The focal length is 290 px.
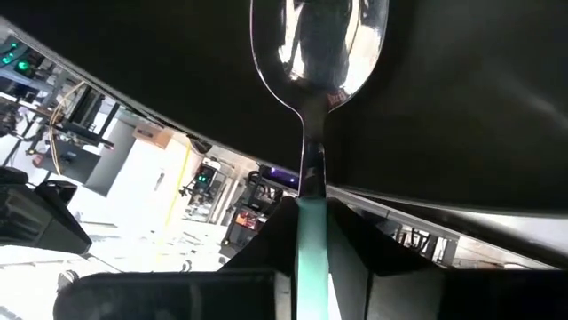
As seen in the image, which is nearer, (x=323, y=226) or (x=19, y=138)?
(x=323, y=226)

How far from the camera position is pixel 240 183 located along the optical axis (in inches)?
220.53

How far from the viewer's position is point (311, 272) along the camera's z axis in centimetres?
9.2

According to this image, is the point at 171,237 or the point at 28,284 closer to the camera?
the point at 28,284

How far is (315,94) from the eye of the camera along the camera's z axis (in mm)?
122

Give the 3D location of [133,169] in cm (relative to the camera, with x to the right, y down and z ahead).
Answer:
(-288.7, 12.2, 539.9)

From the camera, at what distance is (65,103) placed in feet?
12.725

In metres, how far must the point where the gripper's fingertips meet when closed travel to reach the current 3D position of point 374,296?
0.051

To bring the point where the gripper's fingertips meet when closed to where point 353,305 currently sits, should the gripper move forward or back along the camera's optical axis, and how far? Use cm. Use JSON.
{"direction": "back", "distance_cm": 3.6}

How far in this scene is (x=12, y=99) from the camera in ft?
12.223

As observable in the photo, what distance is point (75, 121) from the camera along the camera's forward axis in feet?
12.861

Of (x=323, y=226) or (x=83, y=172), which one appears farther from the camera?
(x=83, y=172)

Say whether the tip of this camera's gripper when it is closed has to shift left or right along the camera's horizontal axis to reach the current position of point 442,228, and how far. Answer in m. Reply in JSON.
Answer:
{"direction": "right", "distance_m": 0.249}

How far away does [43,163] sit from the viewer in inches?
146.08

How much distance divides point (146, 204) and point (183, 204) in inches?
25.28

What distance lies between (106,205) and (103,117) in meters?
1.763

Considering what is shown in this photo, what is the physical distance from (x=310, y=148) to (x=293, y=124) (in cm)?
2.5

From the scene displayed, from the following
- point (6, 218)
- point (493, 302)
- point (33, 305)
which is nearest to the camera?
point (493, 302)

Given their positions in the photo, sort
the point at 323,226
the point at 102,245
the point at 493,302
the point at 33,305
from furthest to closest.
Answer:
the point at 102,245
the point at 33,305
the point at 323,226
the point at 493,302

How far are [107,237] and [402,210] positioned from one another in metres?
5.567

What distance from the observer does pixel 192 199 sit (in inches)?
214.12

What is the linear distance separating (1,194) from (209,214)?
5.385 meters

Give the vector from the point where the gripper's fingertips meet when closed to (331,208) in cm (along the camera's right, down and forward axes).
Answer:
(0.5, -0.4, -1.5)

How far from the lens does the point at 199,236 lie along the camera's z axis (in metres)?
5.252

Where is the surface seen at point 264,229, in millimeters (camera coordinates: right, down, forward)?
(-6, 18, 77)

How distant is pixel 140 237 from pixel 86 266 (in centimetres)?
86.2

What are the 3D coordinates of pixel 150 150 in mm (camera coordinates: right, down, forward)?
(-2693, -241, 5671)
